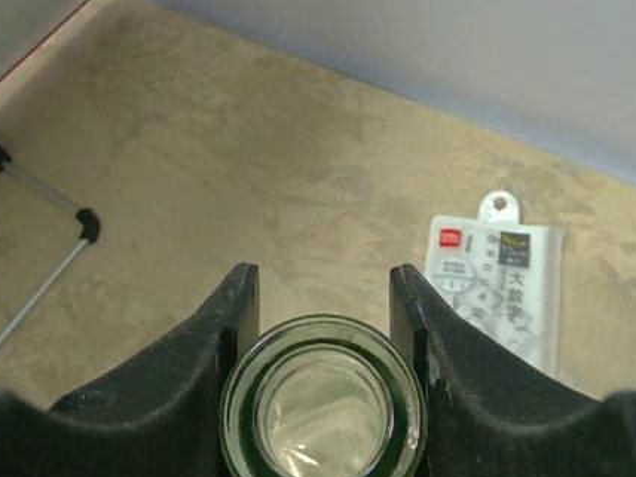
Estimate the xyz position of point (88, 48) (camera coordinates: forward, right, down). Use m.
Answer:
(0.513, -0.183, -0.152)

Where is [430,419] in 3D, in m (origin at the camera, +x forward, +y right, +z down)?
(0.095, 0.017, 0.027)

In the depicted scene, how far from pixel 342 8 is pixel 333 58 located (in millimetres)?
56

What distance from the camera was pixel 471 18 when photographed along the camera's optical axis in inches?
14.60

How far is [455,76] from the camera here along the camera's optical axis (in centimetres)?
42.3

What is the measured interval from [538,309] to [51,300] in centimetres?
30.4

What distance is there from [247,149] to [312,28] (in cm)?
9.9

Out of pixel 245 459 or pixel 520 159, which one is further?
pixel 520 159

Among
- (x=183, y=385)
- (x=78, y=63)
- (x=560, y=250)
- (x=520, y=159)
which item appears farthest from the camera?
(x=78, y=63)

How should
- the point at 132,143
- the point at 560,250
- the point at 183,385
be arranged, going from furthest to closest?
the point at 132,143, the point at 560,250, the point at 183,385

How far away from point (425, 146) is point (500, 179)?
5.5 centimetres

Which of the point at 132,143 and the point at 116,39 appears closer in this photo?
the point at 132,143

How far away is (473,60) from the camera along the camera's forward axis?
0.401 m

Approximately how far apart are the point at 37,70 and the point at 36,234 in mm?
148

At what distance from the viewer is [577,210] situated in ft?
1.348

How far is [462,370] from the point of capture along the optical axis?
8.6 cm

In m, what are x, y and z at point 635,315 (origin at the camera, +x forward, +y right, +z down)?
(0.378, 0.188, 0.046)

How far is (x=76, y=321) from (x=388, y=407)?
1.158 feet

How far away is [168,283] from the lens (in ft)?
1.368

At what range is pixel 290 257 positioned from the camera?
41.6cm

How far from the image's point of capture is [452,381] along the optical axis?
0.272 feet

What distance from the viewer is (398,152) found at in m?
0.443
